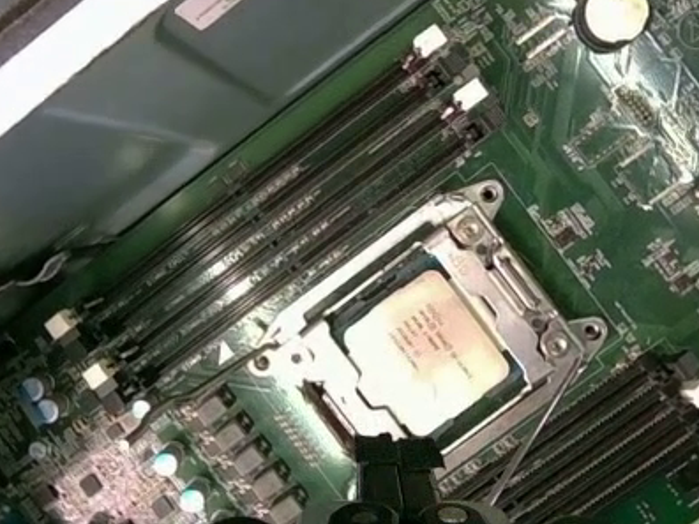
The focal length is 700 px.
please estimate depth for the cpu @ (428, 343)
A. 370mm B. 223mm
B.
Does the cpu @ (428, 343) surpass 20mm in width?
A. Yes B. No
A.
